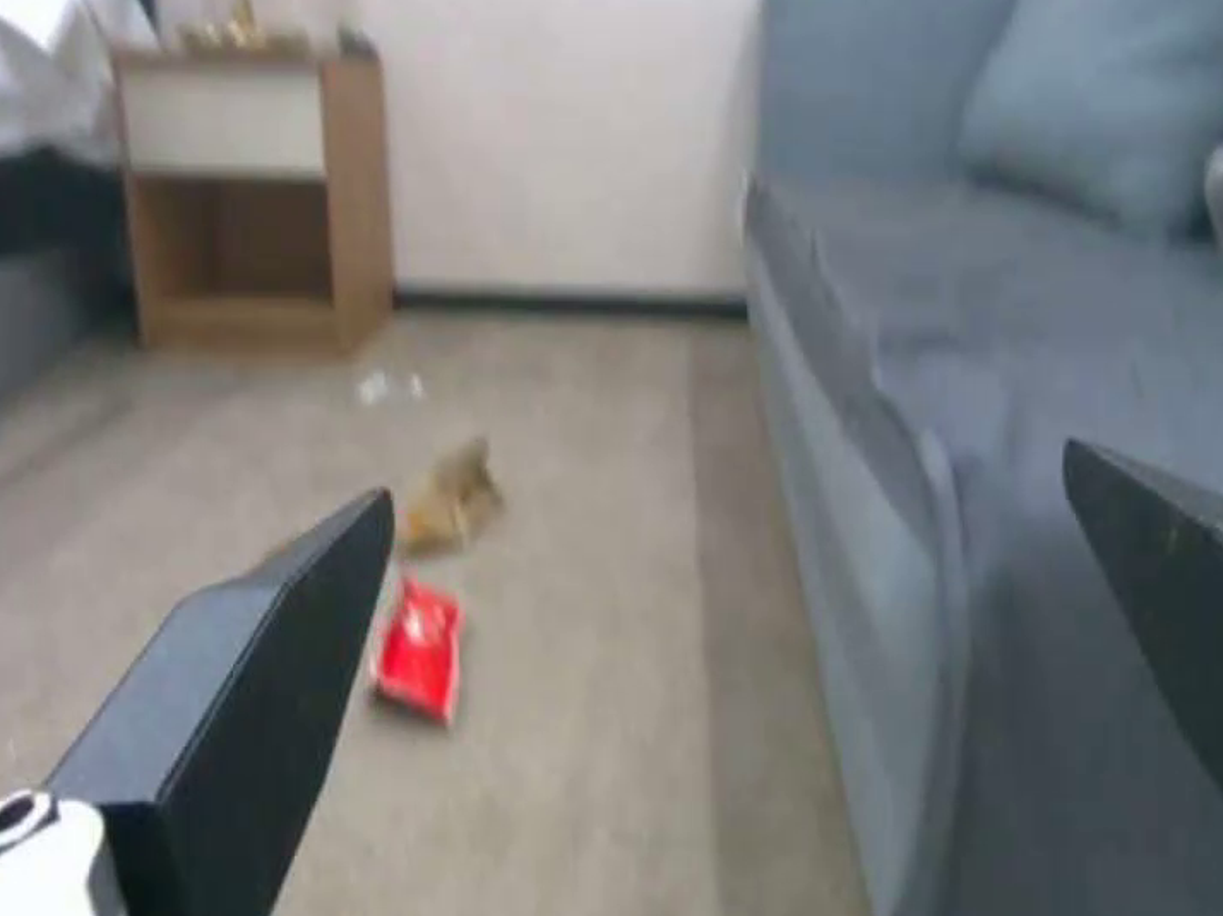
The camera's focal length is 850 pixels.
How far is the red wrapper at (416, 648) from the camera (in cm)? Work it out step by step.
True size ~ 7.2 cm
Endpoints: (385, 640), (457, 660)
Apparent size = sqrt((457 - 385)**2 + (660 - 640)**2) = 75 px
Depth = focal length * true size / apparent size = 850 * 7.2 / 75 = 81.6 cm
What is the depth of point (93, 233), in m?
1.639
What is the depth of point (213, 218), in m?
1.877
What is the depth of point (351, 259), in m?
1.694
